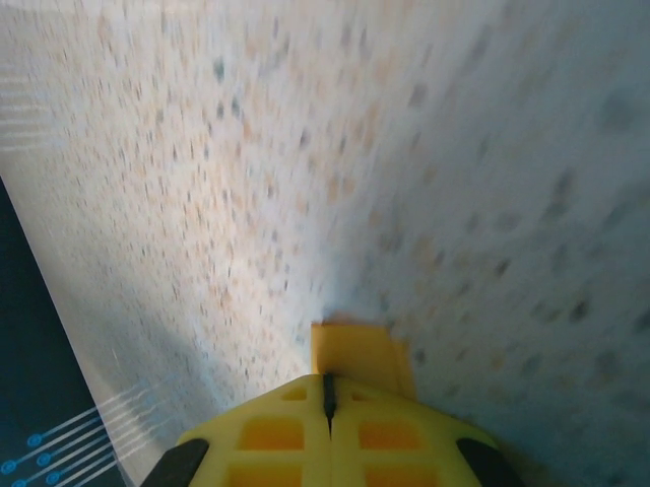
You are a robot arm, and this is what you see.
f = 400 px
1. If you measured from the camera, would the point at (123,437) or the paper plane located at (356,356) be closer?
the paper plane located at (356,356)
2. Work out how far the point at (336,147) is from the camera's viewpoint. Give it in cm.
~6.9 centimetres
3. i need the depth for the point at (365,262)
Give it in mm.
~73 millimetres
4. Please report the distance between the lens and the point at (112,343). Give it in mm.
~312 millimetres
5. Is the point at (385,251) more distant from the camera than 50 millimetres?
yes
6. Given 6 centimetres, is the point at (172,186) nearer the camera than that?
no
